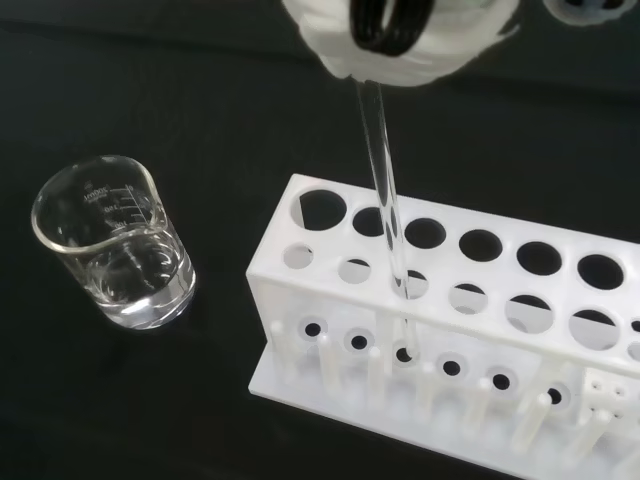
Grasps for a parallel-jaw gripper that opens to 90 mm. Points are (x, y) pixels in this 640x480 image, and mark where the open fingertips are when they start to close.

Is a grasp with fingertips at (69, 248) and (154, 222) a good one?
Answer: No

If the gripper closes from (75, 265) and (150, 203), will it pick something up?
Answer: No

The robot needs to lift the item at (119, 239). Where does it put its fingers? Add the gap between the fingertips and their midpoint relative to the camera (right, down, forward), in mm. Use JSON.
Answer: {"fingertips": [[36, 270], [179, 195]], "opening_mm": 90, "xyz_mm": [-124, -5, 360]}

